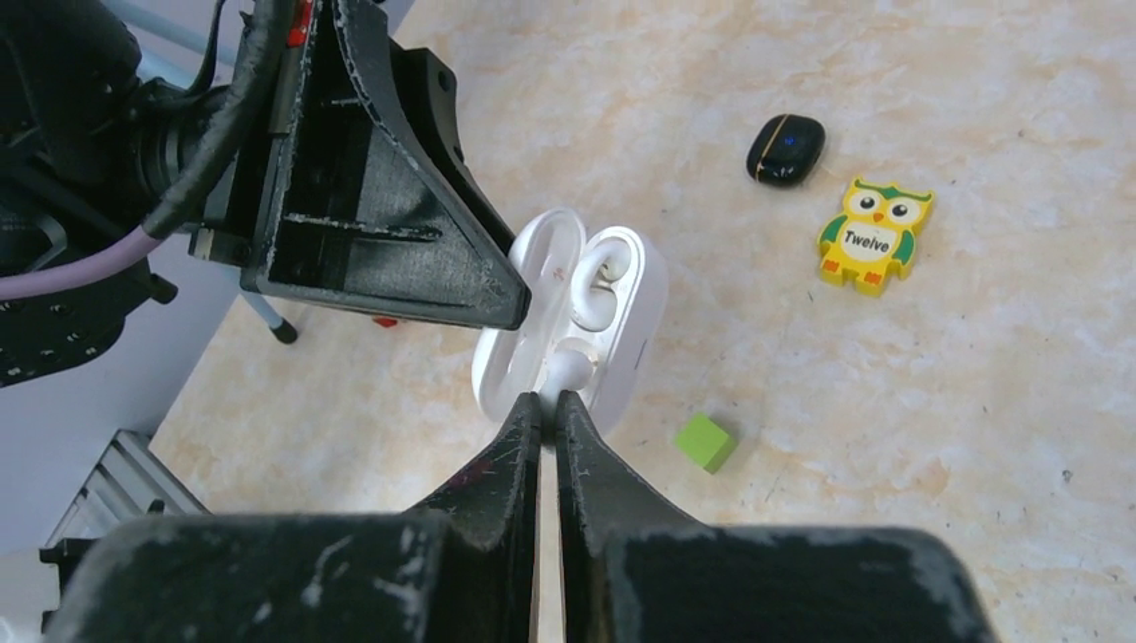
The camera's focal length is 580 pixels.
teleop here, will the yellow owl tile located at 866,241 fit between the pads at 10 cm open? (yes/no) yes
Estimate depth: the white earbud located at 604,261. Answer in a sentence. The depth at the white earbud located at 604,261 is 16.7 cm.
Which has more distance from the camera: the green cube located at 703,441 or the charging case located at 553,248? Answer in a sentence. Comparing the charging case located at 553,248 with the green cube located at 703,441, the object at greater depth is the green cube.
